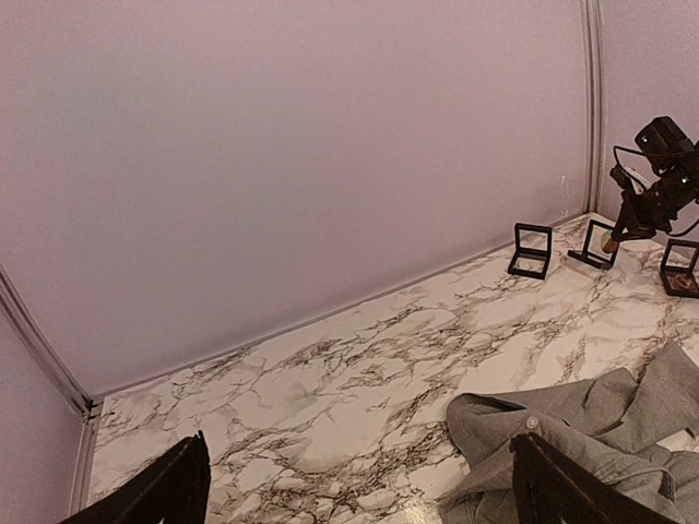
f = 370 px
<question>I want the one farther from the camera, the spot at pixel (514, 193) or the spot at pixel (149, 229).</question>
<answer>the spot at pixel (514, 193)</answer>
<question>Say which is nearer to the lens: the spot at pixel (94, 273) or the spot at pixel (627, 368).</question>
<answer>the spot at pixel (627, 368)</answer>
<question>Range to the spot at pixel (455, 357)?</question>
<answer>48.4 centimeters</answer>
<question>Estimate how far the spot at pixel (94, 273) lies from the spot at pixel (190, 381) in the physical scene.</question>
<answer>23.1 centimeters</answer>
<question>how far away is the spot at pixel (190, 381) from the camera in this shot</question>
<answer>53.3 centimeters</answer>
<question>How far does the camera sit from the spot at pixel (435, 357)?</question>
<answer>49.4 centimeters</answer>
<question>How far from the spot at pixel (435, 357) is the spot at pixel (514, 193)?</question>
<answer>40.0 centimeters</answer>
